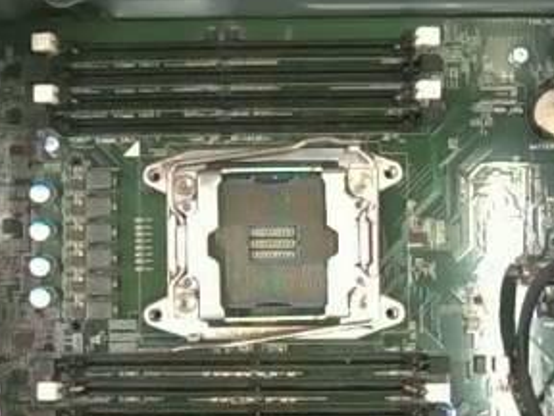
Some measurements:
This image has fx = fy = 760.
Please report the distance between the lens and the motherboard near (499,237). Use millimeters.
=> 306 mm
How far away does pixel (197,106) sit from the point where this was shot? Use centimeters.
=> 30.8 cm
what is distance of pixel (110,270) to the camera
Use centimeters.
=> 30.0 cm
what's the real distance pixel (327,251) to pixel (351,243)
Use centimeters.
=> 1.0 cm
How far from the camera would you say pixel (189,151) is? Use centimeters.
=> 30.4 cm
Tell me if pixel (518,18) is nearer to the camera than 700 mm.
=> yes
